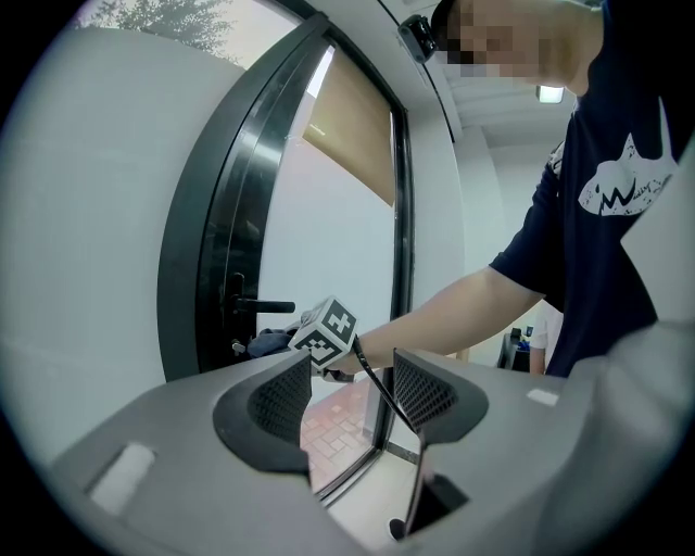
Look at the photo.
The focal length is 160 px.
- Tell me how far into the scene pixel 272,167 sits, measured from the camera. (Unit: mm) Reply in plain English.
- Pixel 272,167 sits 332 mm from the camera.
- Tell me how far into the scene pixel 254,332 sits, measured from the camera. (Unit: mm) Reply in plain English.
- Pixel 254,332 sits 316 mm from the camera.
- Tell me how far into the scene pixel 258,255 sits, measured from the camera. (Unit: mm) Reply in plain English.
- Pixel 258,255 sits 328 mm from the camera.
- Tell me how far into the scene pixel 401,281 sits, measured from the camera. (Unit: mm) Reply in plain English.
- Pixel 401,281 sits 834 mm from the camera.
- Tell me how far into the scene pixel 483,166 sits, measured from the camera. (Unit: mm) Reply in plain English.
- Pixel 483,166 sits 968 mm from the camera.
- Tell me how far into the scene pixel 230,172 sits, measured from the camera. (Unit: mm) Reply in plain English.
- Pixel 230,172 sits 237 mm from the camera.
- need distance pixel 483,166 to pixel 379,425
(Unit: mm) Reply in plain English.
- Between pixel 483,166 and pixel 379,425, the distance is 2041 mm.
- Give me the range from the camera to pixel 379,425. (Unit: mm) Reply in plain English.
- From where the picture was taken, pixel 379,425 is about 786 mm away.
